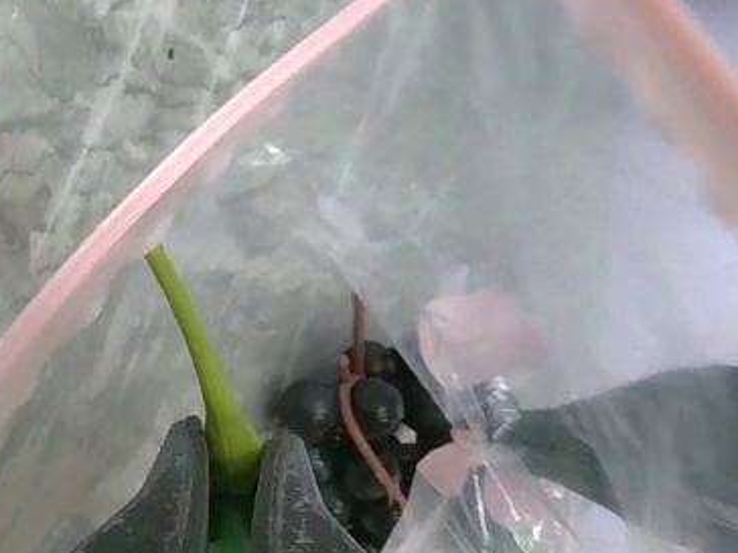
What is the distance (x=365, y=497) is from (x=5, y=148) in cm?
14.7

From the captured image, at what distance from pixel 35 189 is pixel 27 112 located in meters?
0.015

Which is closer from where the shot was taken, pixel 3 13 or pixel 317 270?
pixel 3 13

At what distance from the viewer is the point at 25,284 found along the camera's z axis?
0.561ft

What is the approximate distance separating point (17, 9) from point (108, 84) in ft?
0.090

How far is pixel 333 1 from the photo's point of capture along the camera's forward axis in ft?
0.930

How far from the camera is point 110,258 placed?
0.193 metres

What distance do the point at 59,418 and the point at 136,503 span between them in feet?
0.285

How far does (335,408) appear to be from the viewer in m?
0.258

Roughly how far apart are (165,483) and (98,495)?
0.306ft

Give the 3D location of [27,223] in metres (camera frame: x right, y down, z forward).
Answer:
(-0.069, -0.011, 0.171)

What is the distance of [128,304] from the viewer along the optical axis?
19.9 centimetres

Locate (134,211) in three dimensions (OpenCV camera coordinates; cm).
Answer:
(-5.4, -1.5, 20.0)

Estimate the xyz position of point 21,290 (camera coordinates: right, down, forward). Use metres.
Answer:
(-0.070, 0.003, 0.170)

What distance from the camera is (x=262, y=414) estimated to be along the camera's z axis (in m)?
0.254

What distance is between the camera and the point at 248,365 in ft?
0.809

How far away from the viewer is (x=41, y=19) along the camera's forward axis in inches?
6.83

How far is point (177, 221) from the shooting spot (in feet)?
0.708

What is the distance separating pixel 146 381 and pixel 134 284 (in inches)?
0.95
